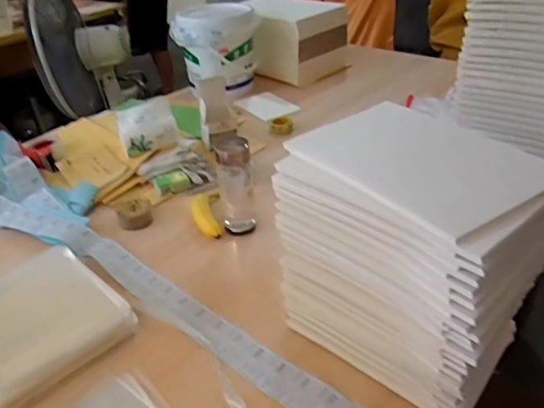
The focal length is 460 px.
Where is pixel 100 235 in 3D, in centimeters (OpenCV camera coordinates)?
(-34.2, 6.3, 90.5)

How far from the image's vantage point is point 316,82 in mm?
1607

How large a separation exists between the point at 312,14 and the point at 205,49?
0.514 meters

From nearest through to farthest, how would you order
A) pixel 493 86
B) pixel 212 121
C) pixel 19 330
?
pixel 19 330, pixel 493 86, pixel 212 121

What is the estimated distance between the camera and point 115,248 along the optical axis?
86.0 centimetres

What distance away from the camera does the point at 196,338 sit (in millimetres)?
692

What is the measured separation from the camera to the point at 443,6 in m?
2.141

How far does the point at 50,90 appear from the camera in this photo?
1325 mm

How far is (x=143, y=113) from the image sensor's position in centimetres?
118.7

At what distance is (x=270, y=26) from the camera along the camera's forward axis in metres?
1.476

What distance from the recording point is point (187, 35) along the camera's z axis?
140.7 cm

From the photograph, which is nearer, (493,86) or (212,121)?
(493,86)

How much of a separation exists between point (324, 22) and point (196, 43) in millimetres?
499

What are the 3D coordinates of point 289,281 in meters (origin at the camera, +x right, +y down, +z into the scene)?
(0.024, 0.111, 0.664)

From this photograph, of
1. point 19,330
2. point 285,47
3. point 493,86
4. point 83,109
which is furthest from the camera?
point 83,109

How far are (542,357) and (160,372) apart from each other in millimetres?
1358

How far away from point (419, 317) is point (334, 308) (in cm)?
13.2

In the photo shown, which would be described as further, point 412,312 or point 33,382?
point 33,382

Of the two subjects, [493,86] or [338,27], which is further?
[338,27]

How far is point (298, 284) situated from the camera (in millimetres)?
653

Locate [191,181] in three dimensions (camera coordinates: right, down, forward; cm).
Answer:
(-18.6, -5.2, 105.7)

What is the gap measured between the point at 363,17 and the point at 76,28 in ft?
5.277

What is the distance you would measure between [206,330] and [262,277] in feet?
0.548
